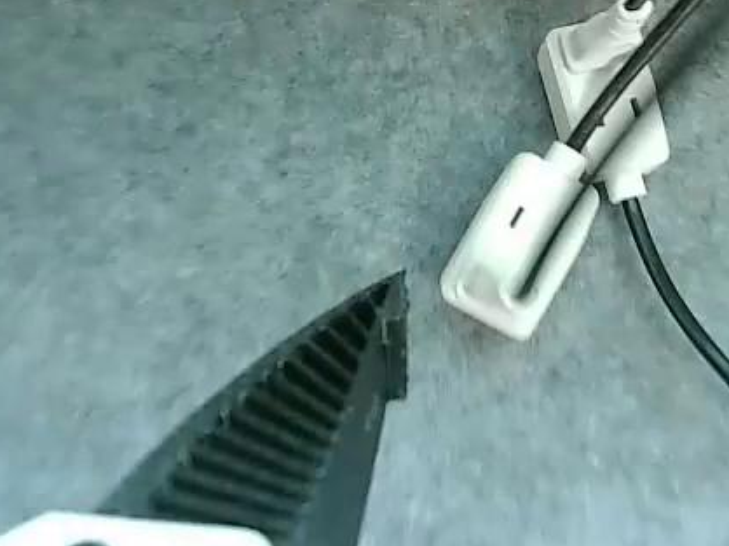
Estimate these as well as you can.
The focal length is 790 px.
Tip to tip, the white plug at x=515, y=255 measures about 2.3 inches.
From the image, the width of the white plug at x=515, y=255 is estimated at 1.3 inches.
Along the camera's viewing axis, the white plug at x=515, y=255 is 8.9 inches out.
